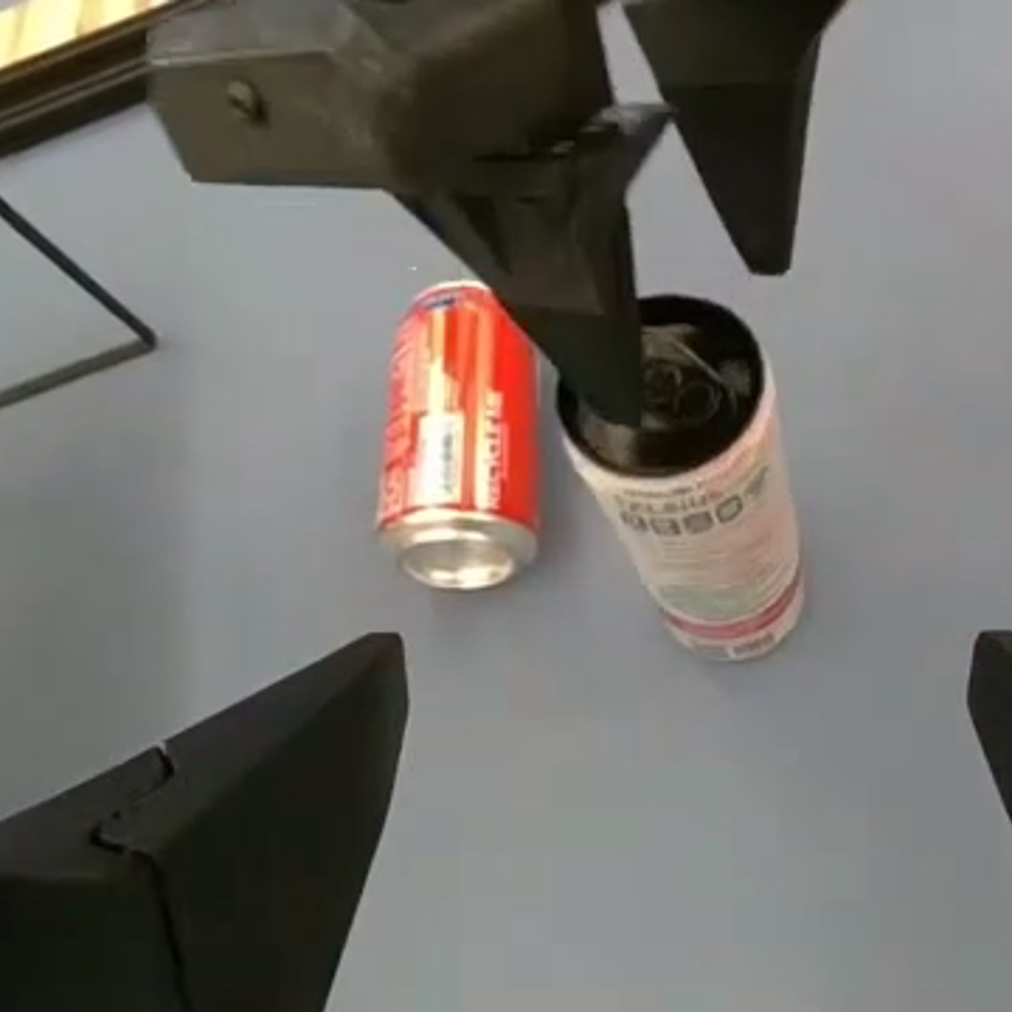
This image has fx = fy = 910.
Q: Cutting a taut straight cable from the camera to each object, which object, the red can @ (462, 439) or the slim can @ (687, 476), gets the longer cable?
A: the red can
Q: When painting this scene from back to front, would the slim can @ (687, 476) be painted before the red can @ (462, 439)?
A: no
Q: If objects are stored in an array ordered by image column, with index 0 at the left, which gets the last index: the slim can @ (687, 476) or the red can @ (462, 439)?
A: the slim can
Q: From the camera's view, which way should the red can @ (462, 439) not be slid if it is meant to get closer to the slim can @ (687, 476) sideways: right or left?
A: left
